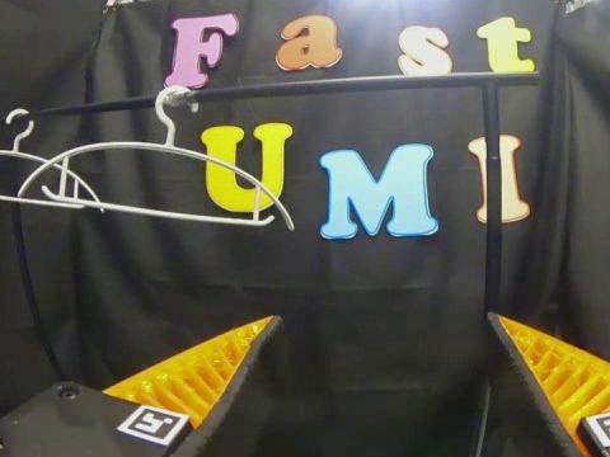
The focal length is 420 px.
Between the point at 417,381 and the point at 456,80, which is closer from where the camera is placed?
the point at 456,80

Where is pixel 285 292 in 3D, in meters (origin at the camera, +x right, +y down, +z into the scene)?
(-0.061, 0.210, 1.163)

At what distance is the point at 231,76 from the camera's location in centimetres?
126.8

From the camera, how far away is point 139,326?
1.247 metres

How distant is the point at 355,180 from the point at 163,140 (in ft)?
2.185

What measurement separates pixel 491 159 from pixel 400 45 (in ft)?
3.147

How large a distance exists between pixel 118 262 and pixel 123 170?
0.343m

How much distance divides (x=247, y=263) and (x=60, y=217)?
680 mm

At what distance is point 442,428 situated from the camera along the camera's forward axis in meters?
1.045

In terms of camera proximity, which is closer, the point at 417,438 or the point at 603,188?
the point at 603,188

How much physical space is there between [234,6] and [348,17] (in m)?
0.451

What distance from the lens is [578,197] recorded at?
0.901 m

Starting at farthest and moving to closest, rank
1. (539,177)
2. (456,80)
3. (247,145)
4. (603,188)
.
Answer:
(247,145)
(539,177)
(603,188)
(456,80)

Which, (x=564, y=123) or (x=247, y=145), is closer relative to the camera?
(x=564, y=123)

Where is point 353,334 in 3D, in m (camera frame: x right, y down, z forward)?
(0.123, 0.342, 1.111)

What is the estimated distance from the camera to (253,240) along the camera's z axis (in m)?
1.195

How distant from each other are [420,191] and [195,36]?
3.366 feet

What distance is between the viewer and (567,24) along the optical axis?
3.100ft

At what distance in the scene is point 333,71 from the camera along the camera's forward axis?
3.893 feet

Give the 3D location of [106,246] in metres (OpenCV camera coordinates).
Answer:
(-0.691, 0.104, 1.295)

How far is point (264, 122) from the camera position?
1.227m

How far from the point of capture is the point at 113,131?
1.297 meters

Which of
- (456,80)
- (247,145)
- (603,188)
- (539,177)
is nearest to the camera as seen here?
(456,80)
